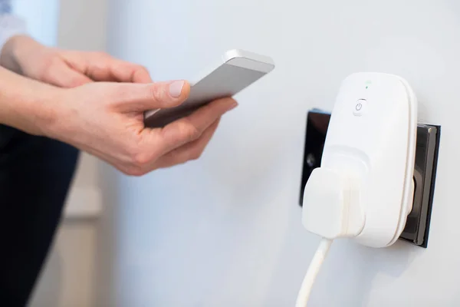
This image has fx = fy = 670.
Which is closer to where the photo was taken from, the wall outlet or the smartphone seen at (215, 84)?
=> wall outlet
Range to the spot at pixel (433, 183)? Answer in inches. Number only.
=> 18.9
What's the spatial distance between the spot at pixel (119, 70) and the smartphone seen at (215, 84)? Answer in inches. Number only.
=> 8.9
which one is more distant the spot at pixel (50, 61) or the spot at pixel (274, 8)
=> spot at pixel (50, 61)
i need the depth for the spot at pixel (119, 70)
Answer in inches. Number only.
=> 30.1
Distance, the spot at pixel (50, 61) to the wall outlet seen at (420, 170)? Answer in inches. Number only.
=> 18.6
